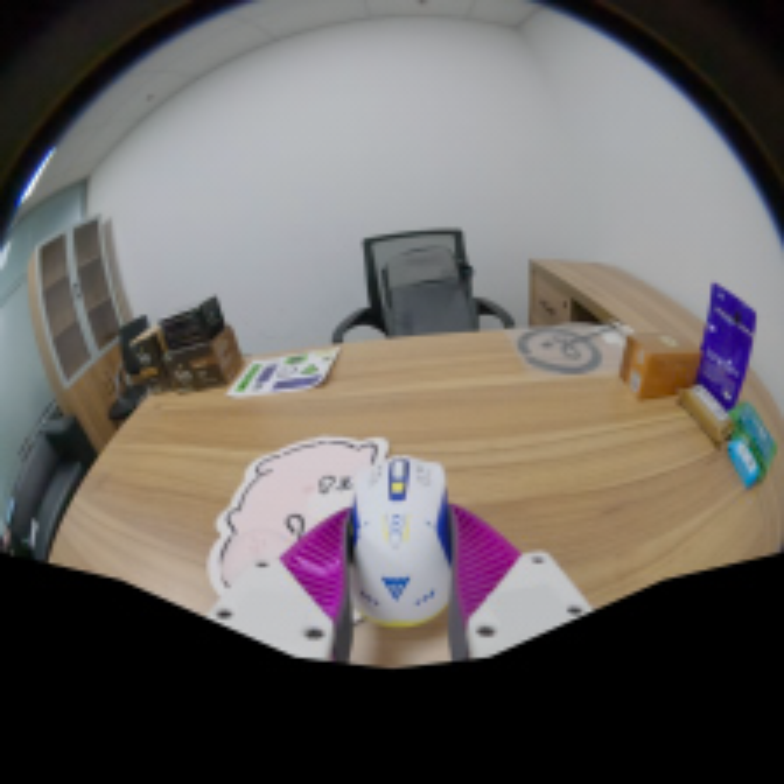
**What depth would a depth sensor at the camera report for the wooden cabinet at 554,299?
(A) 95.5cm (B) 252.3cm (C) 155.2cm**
A

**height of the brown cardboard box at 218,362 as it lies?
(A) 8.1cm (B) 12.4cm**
A

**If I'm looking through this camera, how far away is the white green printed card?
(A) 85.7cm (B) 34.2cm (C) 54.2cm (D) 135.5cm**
C

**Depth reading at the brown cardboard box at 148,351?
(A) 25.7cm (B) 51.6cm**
B

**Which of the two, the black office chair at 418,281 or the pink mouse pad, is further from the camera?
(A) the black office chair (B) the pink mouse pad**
A

